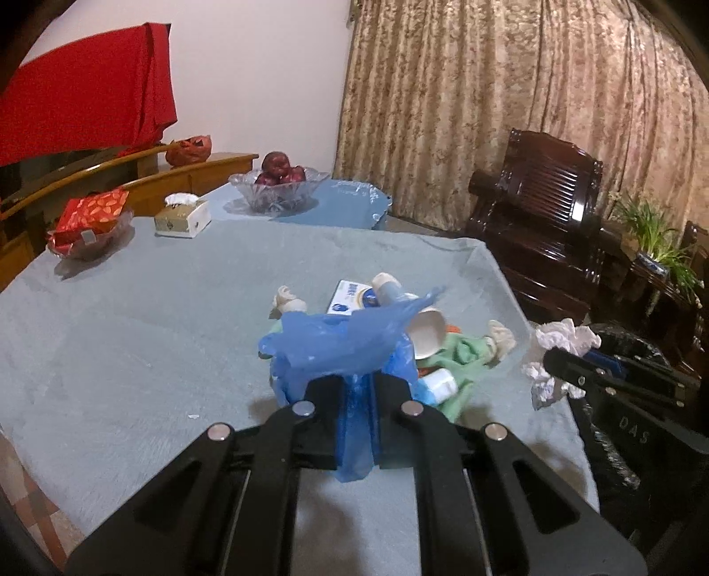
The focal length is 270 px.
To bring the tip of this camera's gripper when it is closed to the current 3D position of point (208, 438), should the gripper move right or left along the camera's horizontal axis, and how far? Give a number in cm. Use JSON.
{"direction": "left", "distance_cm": 4.2}

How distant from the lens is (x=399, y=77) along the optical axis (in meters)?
1.771

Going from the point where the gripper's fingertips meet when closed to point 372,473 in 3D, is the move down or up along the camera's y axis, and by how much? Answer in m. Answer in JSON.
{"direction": "down", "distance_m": 0.106}

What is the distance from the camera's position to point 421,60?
1.601 m

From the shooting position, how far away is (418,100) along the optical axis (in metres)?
1.802

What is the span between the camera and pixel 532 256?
1.095 m

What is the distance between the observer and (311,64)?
5.473 ft

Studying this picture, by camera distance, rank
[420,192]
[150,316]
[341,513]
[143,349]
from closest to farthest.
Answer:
[341,513]
[143,349]
[150,316]
[420,192]

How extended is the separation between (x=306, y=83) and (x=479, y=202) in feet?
5.603

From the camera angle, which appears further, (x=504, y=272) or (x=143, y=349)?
(x=504, y=272)

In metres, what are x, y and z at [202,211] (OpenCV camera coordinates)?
(-0.341, -0.176, 0.517)

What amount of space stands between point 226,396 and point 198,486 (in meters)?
0.199

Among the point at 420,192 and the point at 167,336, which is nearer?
the point at 167,336

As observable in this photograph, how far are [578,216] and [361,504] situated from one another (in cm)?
191.1

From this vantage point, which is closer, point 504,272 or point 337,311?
point 337,311

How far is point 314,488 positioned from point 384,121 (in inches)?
98.16

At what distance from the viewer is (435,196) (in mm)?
2114

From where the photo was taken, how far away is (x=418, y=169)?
6.853ft

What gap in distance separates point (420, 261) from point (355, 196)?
0.491 meters

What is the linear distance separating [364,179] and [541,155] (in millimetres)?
1577

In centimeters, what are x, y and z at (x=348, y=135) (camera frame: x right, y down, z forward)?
(-7.5, -147.6, 229.2)

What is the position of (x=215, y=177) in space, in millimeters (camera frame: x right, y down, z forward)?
(-721, -583, 1176)

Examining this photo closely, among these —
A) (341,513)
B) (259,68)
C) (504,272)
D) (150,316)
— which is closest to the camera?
(341,513)

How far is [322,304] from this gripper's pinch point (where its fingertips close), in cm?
22.6

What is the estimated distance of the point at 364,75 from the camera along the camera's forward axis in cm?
193.4

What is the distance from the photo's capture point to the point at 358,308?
269 millimetres

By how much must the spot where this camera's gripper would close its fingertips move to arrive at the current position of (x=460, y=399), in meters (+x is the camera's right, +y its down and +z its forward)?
(0.093, 0.063, 0.087)
